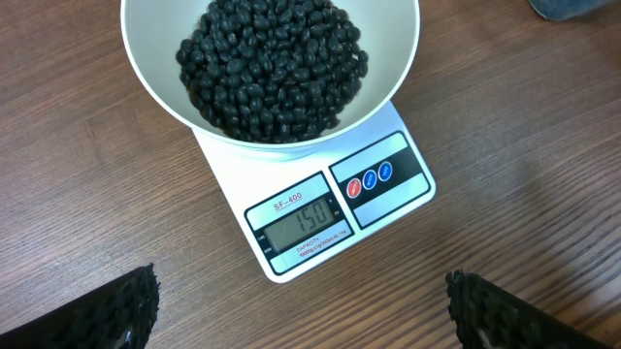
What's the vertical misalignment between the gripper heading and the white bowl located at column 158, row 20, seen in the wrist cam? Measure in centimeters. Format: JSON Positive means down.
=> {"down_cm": -7.3}
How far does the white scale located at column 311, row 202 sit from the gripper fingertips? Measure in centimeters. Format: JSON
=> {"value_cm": 14.8}
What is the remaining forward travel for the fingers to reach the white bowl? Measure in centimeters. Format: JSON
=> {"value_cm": 15.3}
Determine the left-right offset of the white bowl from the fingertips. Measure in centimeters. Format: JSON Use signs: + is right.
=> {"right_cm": -9.8}
